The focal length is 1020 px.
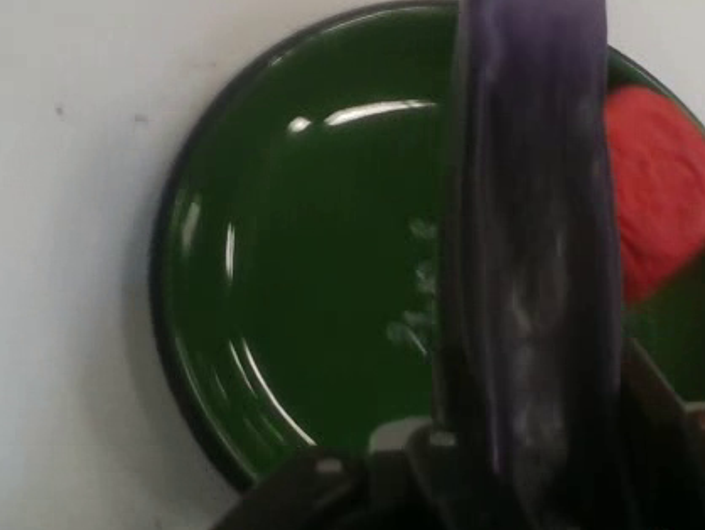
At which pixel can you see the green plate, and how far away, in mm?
(301, 281), 381 mm

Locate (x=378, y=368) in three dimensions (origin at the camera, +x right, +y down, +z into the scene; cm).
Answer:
(1.0, 3.8, 37.5)

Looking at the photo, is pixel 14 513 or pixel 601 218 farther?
pixel 14 513

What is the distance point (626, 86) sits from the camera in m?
0.40

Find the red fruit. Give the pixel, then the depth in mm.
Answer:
(661, 206), 365 mm

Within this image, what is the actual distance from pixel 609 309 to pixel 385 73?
249 mm

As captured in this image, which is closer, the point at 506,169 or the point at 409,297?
the point at 506,169

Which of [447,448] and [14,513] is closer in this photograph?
[447,448]

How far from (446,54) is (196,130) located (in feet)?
0.35

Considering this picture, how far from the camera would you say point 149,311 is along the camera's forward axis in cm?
37.2

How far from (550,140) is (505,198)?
0.042 feet

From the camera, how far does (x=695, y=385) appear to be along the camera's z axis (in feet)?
1.26

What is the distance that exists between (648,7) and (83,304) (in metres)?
0.28

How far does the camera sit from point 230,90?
0.38 m

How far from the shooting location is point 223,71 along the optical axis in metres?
0.41

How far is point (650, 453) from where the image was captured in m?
0.15

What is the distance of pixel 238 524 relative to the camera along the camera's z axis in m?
0.12

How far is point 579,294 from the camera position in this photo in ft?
0.55

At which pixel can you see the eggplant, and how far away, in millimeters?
[533,213], 171 millimeters

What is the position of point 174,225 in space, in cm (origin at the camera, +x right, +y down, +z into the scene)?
(-6.3, -1.4, 36.1)
